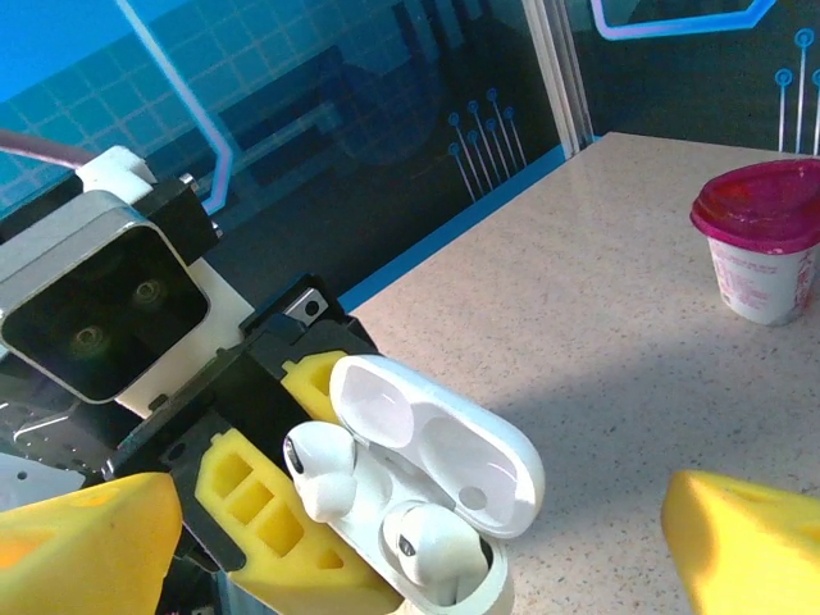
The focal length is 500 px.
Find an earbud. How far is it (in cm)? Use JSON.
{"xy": [320, 449], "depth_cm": 11.5}
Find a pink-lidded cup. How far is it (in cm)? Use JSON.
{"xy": [756, 212], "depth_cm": 35.9}
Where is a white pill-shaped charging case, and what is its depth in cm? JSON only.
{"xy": [428, 445], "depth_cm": 10.9}
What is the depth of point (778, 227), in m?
0.35
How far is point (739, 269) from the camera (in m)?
0.39
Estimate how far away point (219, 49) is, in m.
0.58
